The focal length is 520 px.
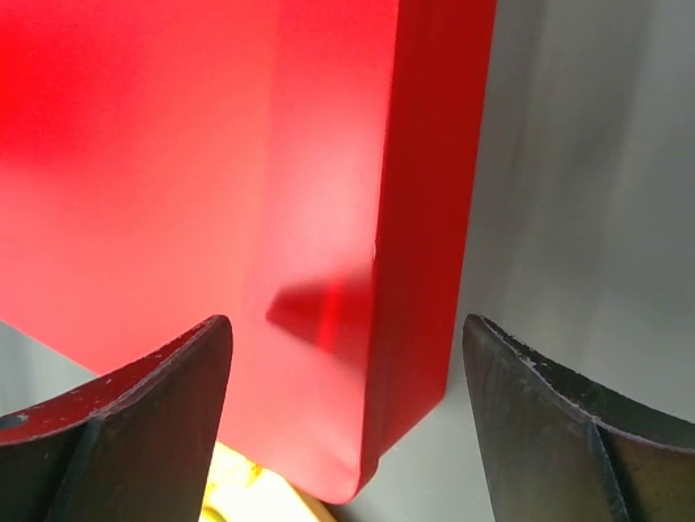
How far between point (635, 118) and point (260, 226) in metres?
0.110

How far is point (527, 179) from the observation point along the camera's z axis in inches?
6.45

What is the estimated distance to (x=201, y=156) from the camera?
15.2 centimetres

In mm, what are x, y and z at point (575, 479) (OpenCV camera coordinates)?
(34, 32, 75)

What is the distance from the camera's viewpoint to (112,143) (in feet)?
0.578

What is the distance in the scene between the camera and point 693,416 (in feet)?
0.490

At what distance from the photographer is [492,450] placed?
117 millimetres

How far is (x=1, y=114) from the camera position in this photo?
21.6 centimetres

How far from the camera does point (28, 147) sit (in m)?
0.209

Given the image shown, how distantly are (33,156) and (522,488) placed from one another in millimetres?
213

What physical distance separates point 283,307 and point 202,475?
4.8 cm

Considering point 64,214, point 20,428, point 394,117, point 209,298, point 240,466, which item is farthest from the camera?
point 240,466

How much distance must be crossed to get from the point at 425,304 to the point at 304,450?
5.7cm

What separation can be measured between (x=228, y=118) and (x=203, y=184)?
0.88 inches

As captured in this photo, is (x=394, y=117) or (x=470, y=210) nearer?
(x=394, y=117)

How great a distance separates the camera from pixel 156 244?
17.3 cm

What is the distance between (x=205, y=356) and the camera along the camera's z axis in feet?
0.398

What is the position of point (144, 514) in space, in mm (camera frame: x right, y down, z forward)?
(-34, 43, 88)

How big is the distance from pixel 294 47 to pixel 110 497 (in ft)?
0.338

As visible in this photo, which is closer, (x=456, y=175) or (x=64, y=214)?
(x=456, y=175)

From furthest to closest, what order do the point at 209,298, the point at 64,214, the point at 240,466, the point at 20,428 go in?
the point at 240,466
the point at 64,214
the point at 209,298
the point at 20,428

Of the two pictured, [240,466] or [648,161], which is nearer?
[648,161]

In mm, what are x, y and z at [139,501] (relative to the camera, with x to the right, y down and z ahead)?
(-34, 40, 85)
